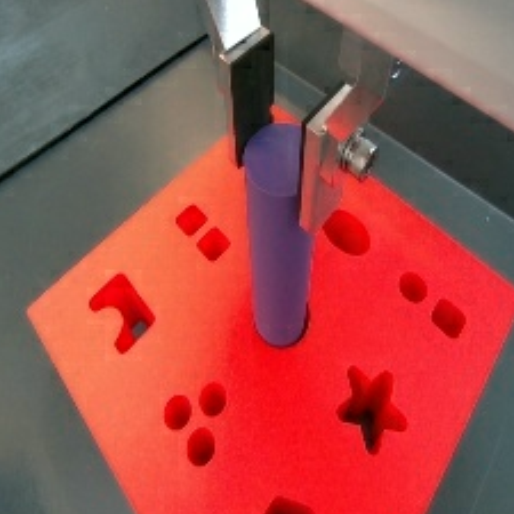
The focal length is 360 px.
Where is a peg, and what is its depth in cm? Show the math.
Position in the image: (275, 257)
Edges: (250, 237), (310, 233)
Apparent size = sqrt((310 - 250)^2 + (237 - 233)^2) = 60 px
Physical size: about 2.6 cm
Distance from the camera = focal length * physical size / apparent size = 360 * 2.6 / 60 = 15.6 cm
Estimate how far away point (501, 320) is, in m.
0.22
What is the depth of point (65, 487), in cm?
22.3
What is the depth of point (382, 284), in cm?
23.2
